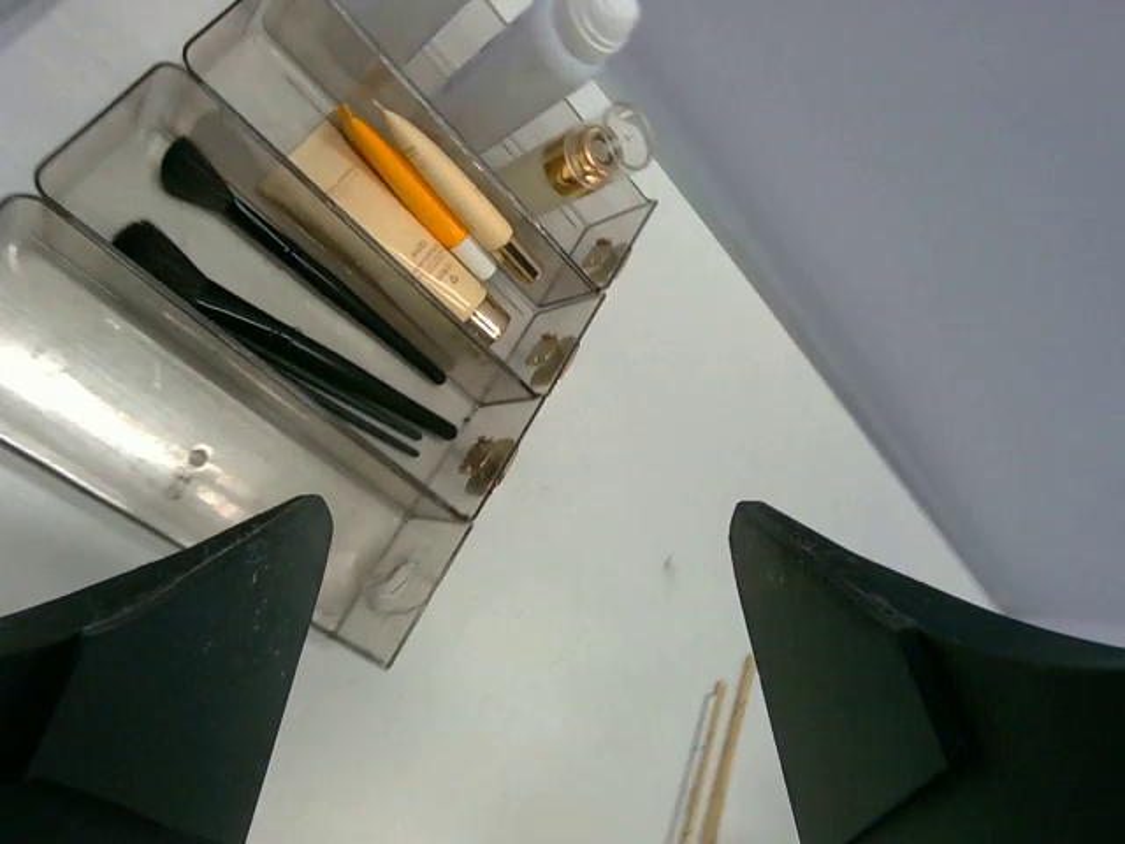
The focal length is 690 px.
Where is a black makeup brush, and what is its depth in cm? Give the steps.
Location: (143, 241)
Endpoints: (121, 232), (397, 416)
Size in pixels = √((397 - 121)² + (416 - 232)²) = 332 px
Real size ≈ 15.3 cm
Depth = focal length · real size / size in pixels = 690 · 15.3 / 332 = 31.8 cm
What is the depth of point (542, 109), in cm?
35.1
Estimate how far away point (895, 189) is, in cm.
50.0
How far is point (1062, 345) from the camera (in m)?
0.543
